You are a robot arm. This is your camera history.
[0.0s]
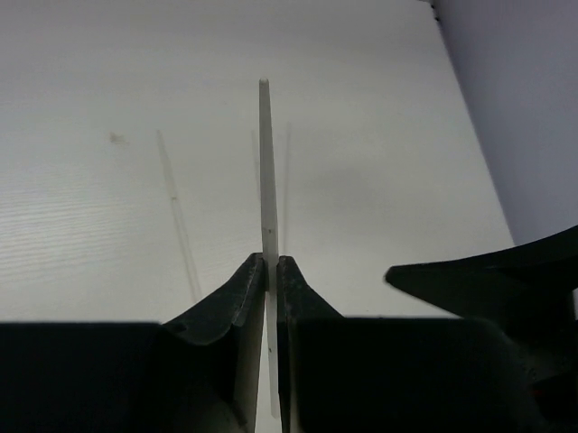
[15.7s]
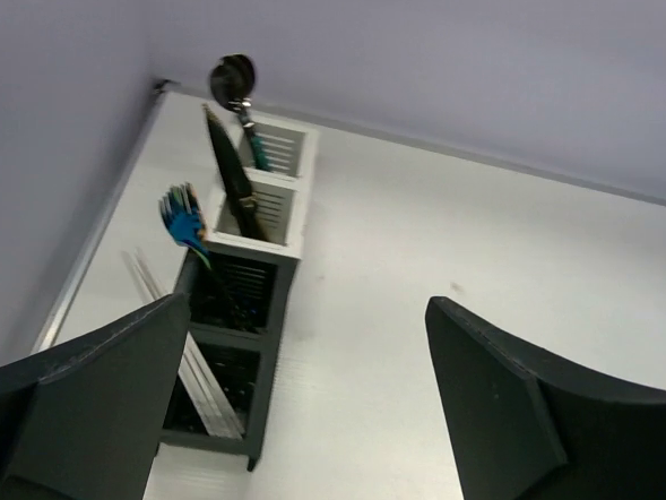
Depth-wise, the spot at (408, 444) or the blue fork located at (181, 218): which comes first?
the blue fork located at (181, 218)
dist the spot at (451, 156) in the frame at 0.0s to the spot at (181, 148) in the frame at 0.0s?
461 millimeters
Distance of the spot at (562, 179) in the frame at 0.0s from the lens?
594 millimeters
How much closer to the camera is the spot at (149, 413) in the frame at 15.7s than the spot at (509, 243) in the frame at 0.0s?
513 millimeters
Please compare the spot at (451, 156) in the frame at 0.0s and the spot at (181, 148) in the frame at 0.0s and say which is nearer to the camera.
the spot at (181, 148) in the frame at 0.0s
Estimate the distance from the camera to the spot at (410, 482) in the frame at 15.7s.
477 millimeters
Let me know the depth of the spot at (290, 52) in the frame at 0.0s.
524 millimeters
